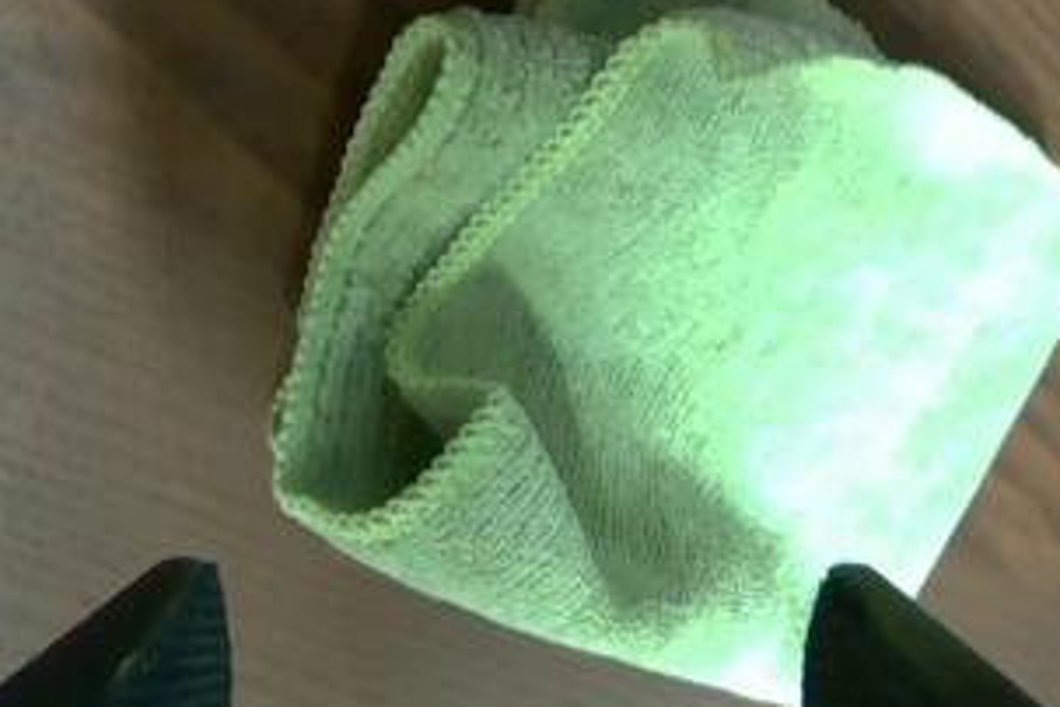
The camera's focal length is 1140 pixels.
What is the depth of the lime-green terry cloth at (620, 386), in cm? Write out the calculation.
True size ≈ 12.1 cm
Edge pixels: (494, 618), (829, 7)
Apparent size = √((829 − 494)² + (618 − 7)²) = 697 px
Depth = focal length × true size ÷ apparent size = 1140 × 12.1 ÷ 697 = 19.8 cm
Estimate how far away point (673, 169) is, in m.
0.173
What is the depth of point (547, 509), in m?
0.165
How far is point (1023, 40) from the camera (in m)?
0.259
